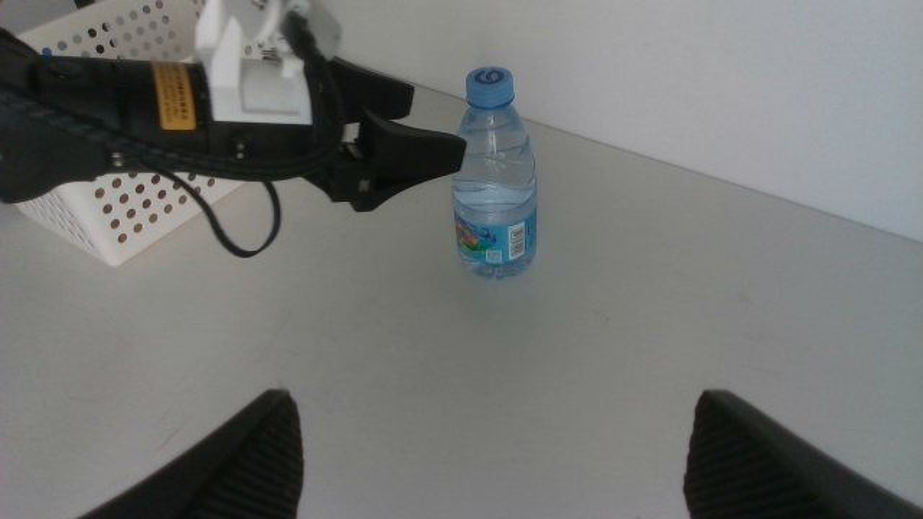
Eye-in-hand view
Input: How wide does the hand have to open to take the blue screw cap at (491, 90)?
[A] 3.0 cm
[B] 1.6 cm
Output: [A]
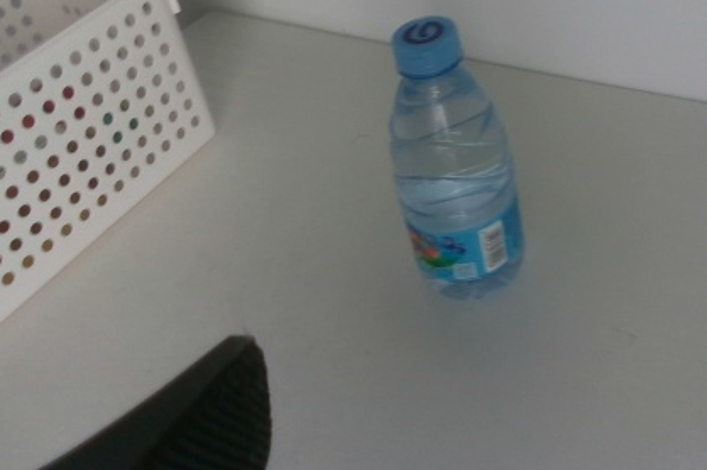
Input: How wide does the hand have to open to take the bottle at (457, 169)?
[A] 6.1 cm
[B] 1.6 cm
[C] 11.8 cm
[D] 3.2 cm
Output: [A]
